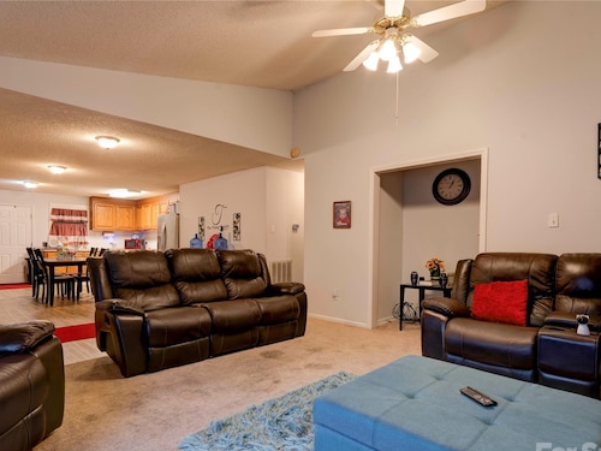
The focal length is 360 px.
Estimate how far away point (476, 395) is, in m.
1.438
